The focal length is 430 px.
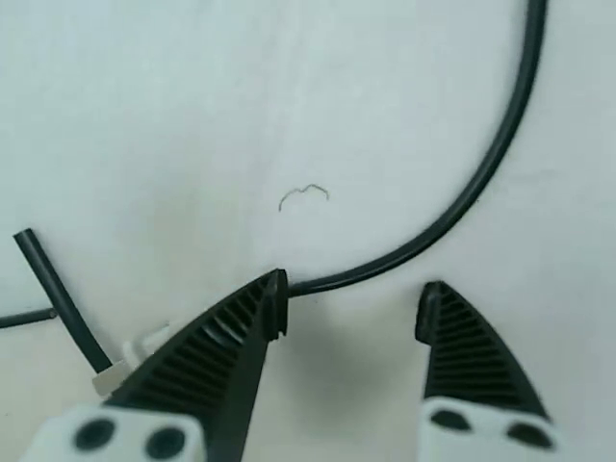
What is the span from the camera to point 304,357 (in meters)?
0.142

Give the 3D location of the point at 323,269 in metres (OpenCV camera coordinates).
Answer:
(0.002, 0.011, 0.130)

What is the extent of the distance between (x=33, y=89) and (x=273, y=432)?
0.132m

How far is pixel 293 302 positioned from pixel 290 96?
0.201ft

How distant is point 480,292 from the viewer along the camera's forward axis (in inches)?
4.97

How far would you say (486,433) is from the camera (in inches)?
2.87

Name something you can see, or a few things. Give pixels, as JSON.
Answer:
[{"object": "small white two-prong plug", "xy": [123, 370]}, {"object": "thin black cord", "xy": [469, 188]}]

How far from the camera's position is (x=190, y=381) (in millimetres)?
87

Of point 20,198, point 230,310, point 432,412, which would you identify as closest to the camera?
point 432,412

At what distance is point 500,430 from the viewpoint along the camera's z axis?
7.4cm

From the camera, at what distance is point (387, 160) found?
4.54 inches

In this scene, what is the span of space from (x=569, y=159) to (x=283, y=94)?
74 mm

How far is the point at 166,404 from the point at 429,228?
0.079 metres

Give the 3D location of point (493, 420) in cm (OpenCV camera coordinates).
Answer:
(3.1, 3.3, 7.6)

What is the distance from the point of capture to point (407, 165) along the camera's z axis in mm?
115

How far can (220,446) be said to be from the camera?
0.081m

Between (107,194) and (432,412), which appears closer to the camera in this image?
(432,412)

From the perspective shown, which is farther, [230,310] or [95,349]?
[95,349]
